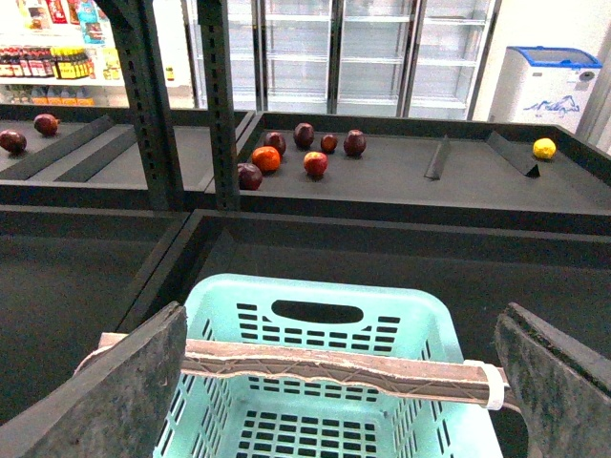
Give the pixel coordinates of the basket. (x=420, y=305)
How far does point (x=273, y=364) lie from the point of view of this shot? 0.217 m
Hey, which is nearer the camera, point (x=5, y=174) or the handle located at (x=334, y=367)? the handle located at (x=334, y=367)
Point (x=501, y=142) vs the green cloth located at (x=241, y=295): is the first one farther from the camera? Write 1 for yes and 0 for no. no green cloth in this image
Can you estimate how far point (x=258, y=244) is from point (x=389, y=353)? 0.439 m
